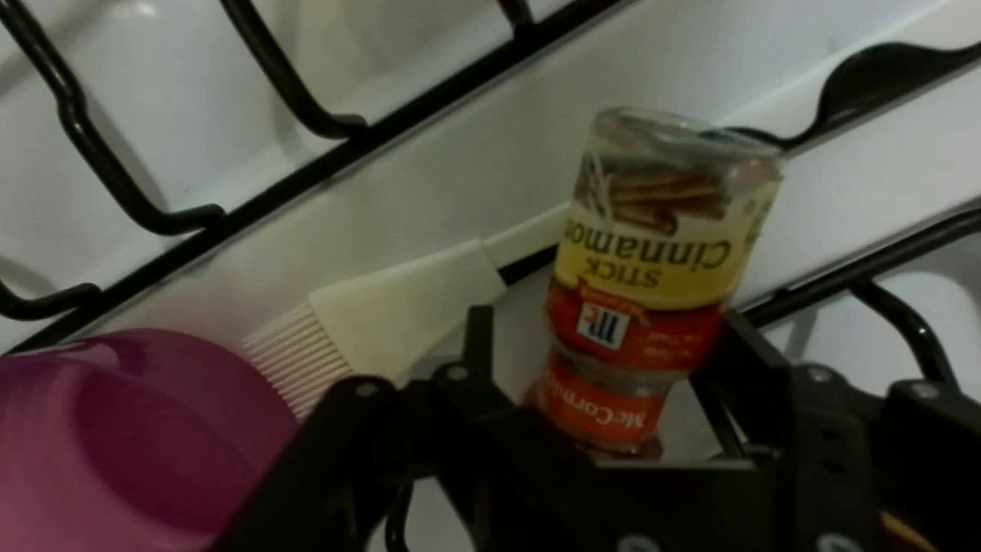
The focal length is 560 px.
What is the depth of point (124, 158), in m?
0.202
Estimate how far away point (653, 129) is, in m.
0.133
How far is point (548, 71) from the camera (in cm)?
17.3
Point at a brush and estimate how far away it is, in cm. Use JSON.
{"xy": [407, 300], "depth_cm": 19.5}
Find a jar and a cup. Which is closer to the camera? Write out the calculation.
Jar: at (651, 276), depth: about 13.9 cm
Cup: at (154, 437), depth: about 22.0 cm
Depths: 13.9 < 22.0
Closer to the camera: jar
